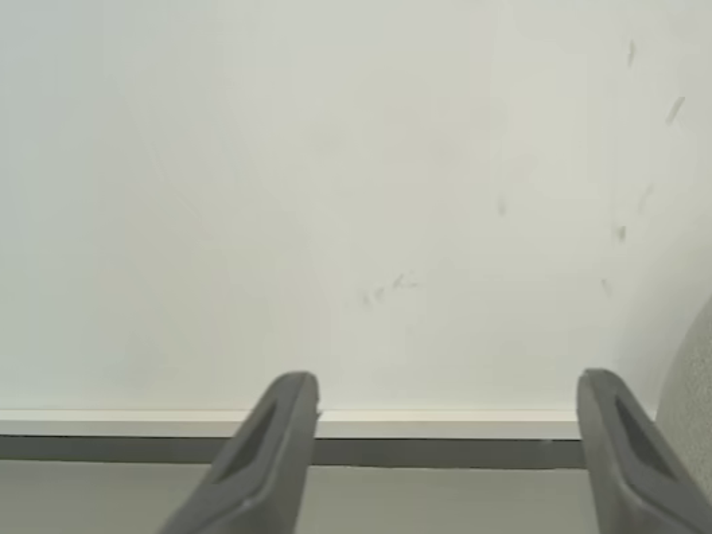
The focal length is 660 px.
* **camera range to pixel 500,232 (mm):** 506
* **camera range to pixel 271,65 (mm):** 497
* **camera range to pixel 543,10 (mm):** 431
* **camera range to pixel 551,467 (mm):** 596
